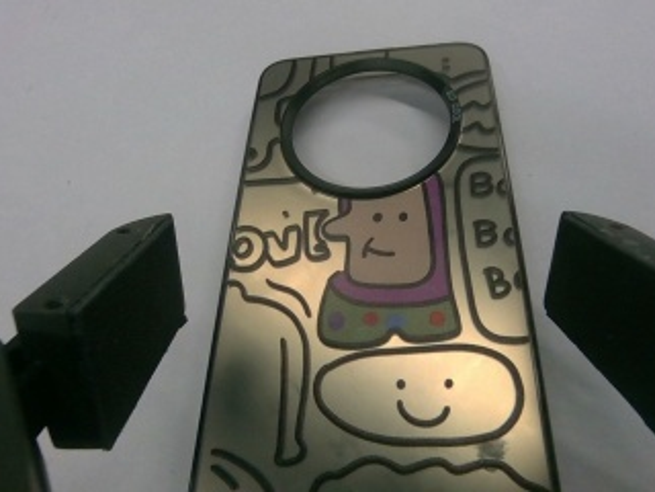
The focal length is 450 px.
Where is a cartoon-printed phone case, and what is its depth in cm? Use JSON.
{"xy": [373, 394], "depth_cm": 10.1}
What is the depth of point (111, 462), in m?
0.113
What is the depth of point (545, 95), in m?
0.147
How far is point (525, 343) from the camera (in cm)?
10.2
